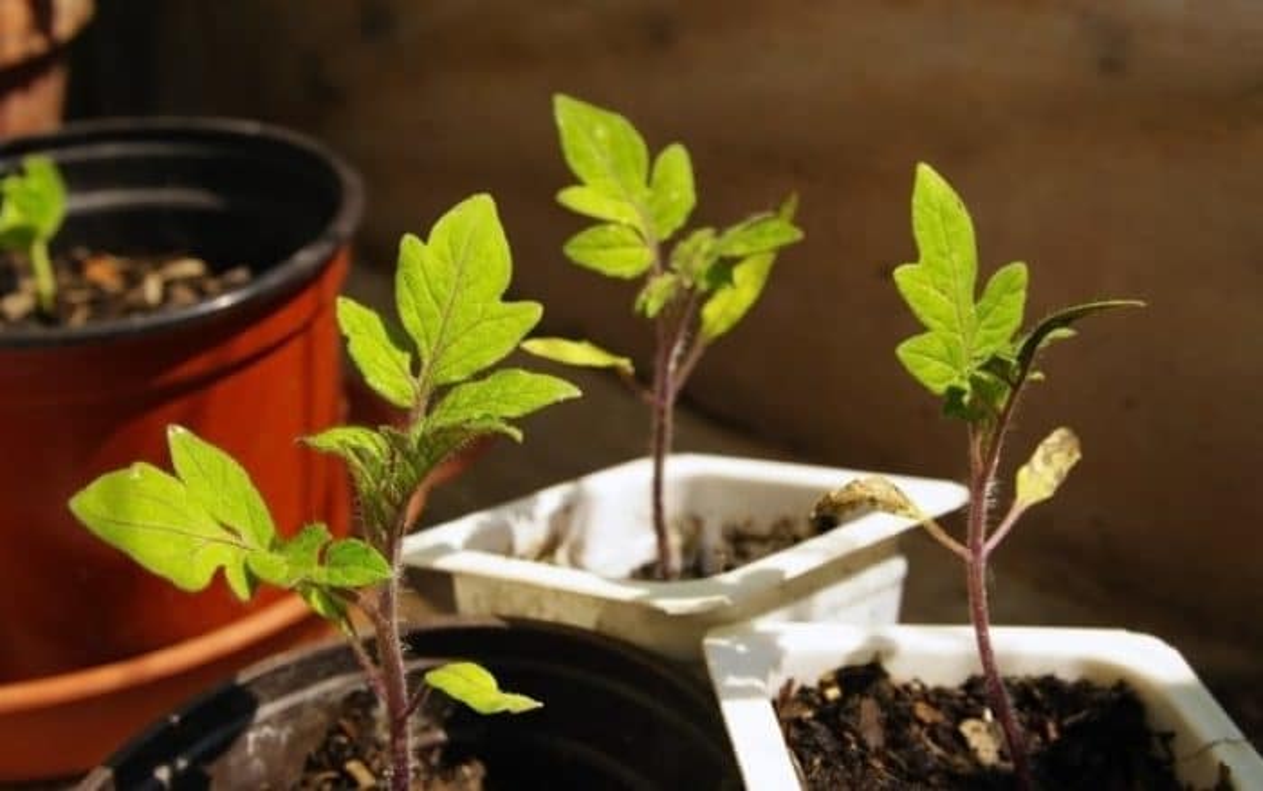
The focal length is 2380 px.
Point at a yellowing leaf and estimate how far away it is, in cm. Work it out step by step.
Pixel: (576, 354)
Edges: (522, 344), (632, 367)
Apparent size = sqrt((632 - 522)^2 + (367 - 344)^2) = 112 px
Physical size ≈ 2.1 cm
Distance from the camera = focal length * physical size / apparent size = 2380 * 2.1 / 112 = 44.6 cm
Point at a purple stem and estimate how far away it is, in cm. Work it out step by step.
Pixel: (663, 448)
Edges: (659, 325), (663, 578)
Apparent size = sqrt((663 - 659)^2 + (578 - 325)^2) = 253 px
Physical size ≈ 4.9 cm
Distance from the camera = focal length * physical size / apparent size = 2380 * 4.9 / 253 = 46.1 cm
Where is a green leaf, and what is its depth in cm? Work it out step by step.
Pixel: (955, 302)
Edges: (930, 167), (975, 418)
Apparent size = sqrt((975 - 930)^2 + (418 - 167)^2) = 255 px
Physical size ≈ 4.2 cm
Distance from the camera = focal length * physical size / apparent size = 2380 * 4.2 / 255 = 39.2 cm
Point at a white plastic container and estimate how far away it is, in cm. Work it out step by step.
Pixel: (626, 542)
Edges: (410, 564), (962, 499)
Apparent size = sqrt((962 - 410)^2 + (564 - 499)^2) = 556 px
Physical size ≈ 10.8 cm
Distance from the camera = focal length * physical size / apparent size = 2380 * 10.8 / 556 = 46.2 cm
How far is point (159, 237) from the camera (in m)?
0.583
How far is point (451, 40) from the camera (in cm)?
63.3
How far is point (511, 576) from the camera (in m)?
0.449
